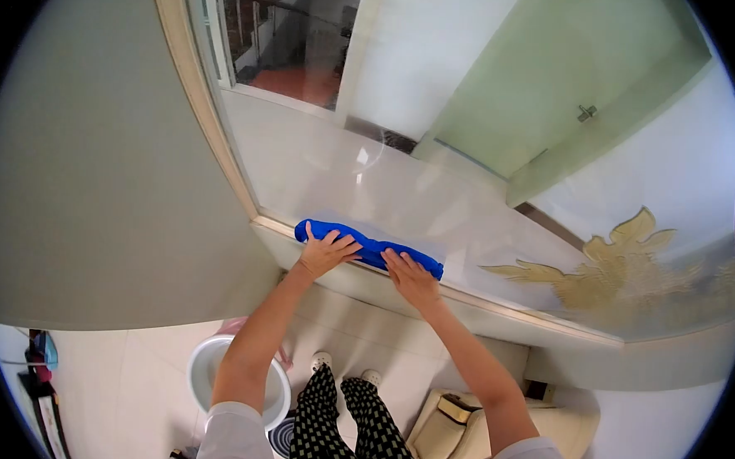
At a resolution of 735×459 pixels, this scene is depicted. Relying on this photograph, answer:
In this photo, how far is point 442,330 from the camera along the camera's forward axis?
1.355 feet

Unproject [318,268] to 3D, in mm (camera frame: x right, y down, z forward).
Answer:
(-96, 75, 494)

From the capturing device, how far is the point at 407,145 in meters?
1.51

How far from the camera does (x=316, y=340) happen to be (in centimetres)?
124.1

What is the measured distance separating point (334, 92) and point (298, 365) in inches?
61.17

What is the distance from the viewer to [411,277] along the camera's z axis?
45.2cm

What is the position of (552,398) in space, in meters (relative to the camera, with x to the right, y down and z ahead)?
(1.363, 1.249, 1.205)

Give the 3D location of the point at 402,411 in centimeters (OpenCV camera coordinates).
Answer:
(19.8, 103.7, 119.2)

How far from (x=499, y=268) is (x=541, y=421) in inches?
34.69

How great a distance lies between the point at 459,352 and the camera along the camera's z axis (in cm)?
38.0

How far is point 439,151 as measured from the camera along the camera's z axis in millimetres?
1531

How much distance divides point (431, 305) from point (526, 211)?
1.57 m

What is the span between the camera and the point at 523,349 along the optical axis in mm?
1453

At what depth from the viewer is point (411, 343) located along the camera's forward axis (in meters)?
1.32

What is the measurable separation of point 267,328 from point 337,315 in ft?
3.32

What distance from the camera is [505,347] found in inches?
56.56
